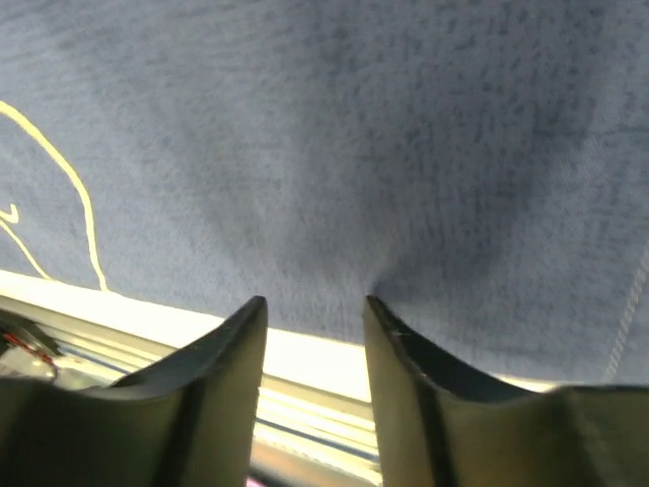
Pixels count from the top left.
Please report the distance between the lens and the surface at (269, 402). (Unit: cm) 30.2 centimetres
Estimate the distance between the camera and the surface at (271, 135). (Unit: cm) 10.8 centimetres
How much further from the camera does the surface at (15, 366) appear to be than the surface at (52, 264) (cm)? 25.2 centimetres
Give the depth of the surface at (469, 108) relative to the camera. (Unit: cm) 8.3 centimetres
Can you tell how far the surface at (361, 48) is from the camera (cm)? 8.2 centimetres
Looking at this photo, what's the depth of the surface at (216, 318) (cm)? 21.5 centimetres
